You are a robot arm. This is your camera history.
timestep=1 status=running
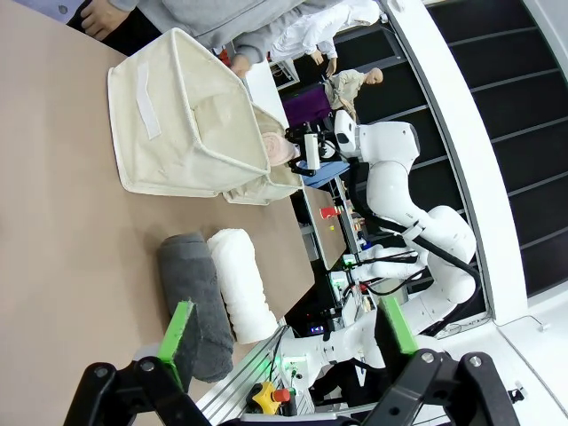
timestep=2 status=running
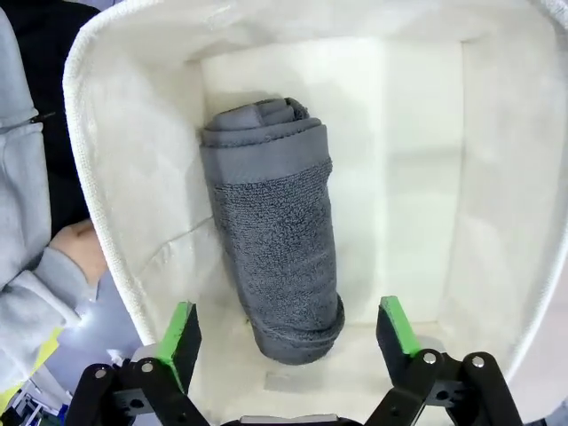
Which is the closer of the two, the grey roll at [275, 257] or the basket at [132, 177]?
The basket.
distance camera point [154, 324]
Roughly 17.4 centimetres.
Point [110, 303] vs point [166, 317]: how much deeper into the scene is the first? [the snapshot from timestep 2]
Roughly 153.6 centimetres.
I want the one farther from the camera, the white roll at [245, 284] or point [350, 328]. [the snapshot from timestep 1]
Point [350, 328].
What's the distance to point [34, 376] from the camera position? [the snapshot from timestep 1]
Roughly 20.5 centimetres.
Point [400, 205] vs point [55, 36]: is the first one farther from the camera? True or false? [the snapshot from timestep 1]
True.
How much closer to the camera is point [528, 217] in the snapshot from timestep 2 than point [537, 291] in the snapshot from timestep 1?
342.2 centimetres.
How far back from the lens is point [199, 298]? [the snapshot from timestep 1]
Roughly 40.3 centimetres.
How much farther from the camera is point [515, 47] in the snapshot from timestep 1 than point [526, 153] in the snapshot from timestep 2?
328.7 centimetres.
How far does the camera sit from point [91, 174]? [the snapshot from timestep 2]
Roughly 12.9 centimetres.
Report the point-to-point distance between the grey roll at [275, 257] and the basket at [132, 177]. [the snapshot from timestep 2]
Roughly 9.8 centimetres.
